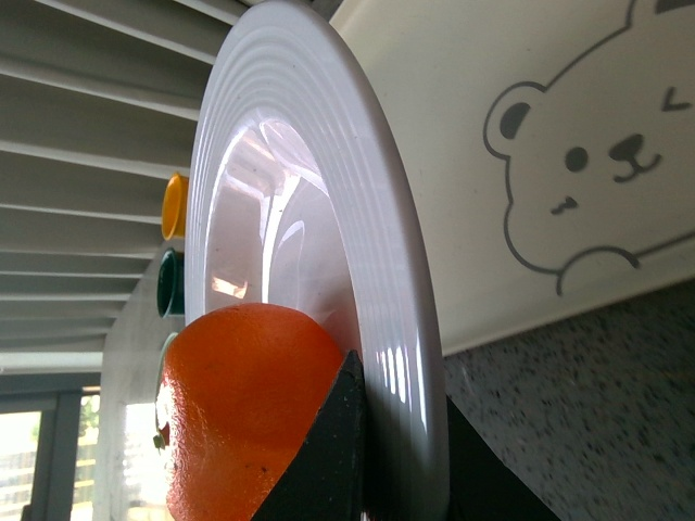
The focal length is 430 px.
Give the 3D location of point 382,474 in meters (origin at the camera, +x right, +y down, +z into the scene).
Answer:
(0.006, 0.037, 0.076)

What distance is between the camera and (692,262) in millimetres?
135

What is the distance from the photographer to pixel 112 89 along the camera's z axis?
442mm

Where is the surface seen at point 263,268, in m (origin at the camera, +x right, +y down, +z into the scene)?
(-0.040, 0.001, 0.204)

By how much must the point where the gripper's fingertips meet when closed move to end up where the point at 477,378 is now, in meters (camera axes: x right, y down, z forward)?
(0.053, 0.030, 0.101)

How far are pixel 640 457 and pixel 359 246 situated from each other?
0.134 metres

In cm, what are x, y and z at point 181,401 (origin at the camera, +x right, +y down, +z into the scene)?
(-4.4, 3.6, 11.5)

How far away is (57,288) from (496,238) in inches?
38.89

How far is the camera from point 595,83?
0.550 ft

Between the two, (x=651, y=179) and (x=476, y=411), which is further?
(x=476, y=411)

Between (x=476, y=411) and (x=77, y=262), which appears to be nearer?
(x=476, y=411)

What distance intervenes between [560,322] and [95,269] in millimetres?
894

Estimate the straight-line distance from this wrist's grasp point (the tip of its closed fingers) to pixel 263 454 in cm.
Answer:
3.9

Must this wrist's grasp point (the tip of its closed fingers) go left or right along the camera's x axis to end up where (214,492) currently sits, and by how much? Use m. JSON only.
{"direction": "left", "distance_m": 0.041}

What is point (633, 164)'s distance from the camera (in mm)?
153

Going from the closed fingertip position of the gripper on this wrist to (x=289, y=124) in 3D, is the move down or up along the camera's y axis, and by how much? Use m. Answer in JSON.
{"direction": "up", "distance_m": 0.064}

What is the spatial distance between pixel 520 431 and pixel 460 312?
0.192ft

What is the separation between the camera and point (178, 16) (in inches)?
15.27

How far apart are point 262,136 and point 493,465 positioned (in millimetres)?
128

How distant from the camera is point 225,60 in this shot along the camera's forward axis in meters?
0.150

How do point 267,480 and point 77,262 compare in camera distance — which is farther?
point 77,262

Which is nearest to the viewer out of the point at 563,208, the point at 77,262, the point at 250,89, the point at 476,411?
the point at 250,89

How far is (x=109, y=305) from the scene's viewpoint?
1.060 m

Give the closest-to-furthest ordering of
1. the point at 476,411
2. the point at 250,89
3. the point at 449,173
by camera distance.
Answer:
the point at 250,89 < the point at 476,411 < the point at 449,173

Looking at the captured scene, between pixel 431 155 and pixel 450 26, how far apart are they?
0.074 m

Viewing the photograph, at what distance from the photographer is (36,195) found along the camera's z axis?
0.596 m

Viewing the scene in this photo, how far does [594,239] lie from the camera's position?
161 millimetres
